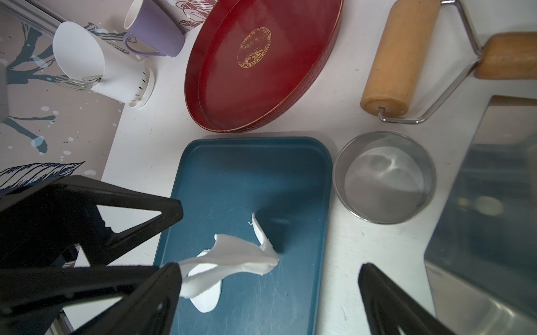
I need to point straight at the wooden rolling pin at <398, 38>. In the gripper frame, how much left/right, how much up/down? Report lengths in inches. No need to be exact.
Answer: Right: 4 in; up: 4 in
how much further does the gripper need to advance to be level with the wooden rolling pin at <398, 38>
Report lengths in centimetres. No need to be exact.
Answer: Approx. 13 cm
